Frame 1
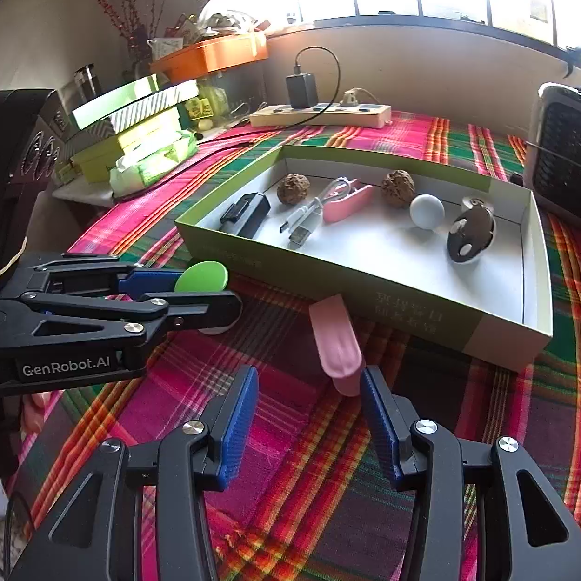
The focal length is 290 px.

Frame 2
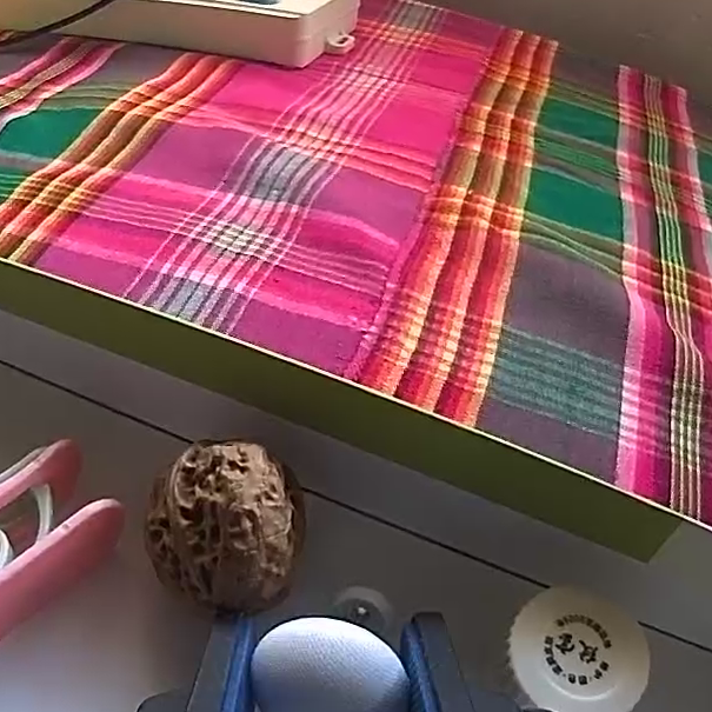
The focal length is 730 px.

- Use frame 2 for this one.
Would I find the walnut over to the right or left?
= left
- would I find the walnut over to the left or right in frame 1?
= right
